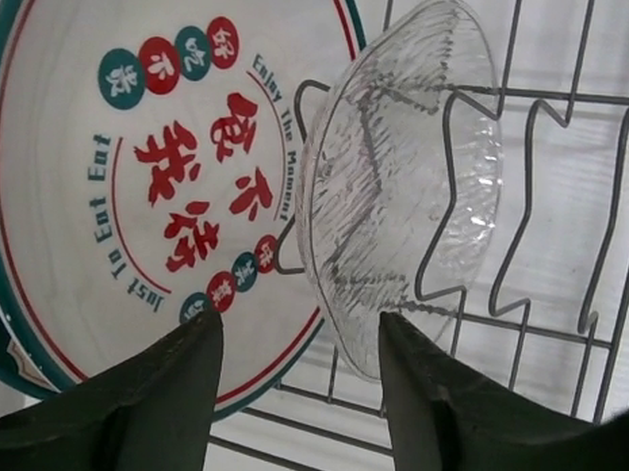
| the plate at (145, 57) side-to-side offset relative to the gripper | Left 49 mm. |
| the dish rack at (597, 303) offset left or right of the fingertips | Right 146 mm. |
| the dish rack forward offset from fingertips along the gripper's pointing direction | 67 mm. |
